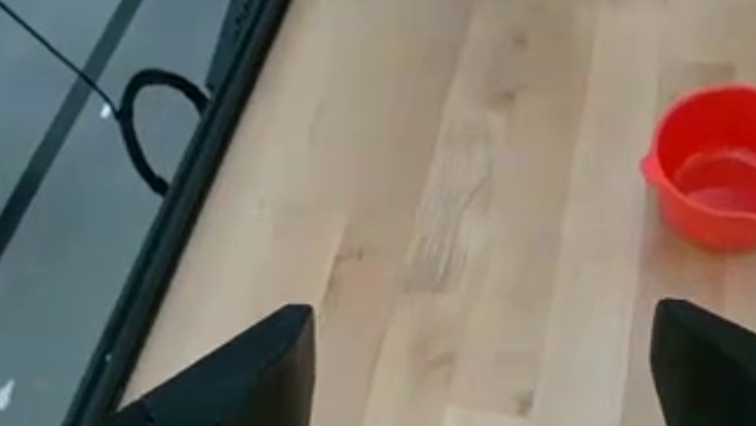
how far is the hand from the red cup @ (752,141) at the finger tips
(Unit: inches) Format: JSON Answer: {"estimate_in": 15.0}
